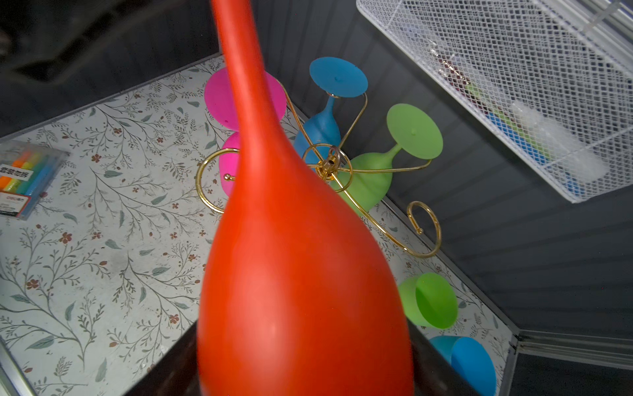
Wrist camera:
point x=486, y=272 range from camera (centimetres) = 58.3
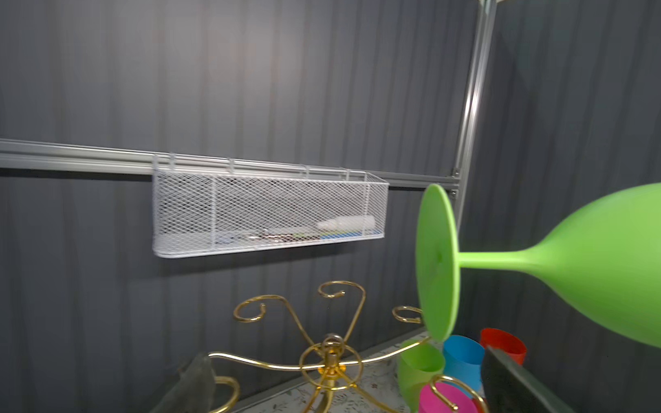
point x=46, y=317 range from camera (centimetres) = 42.0
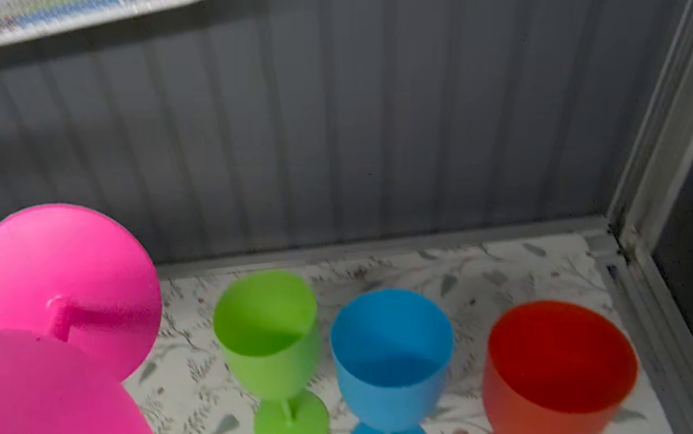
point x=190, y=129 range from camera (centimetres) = 62.2
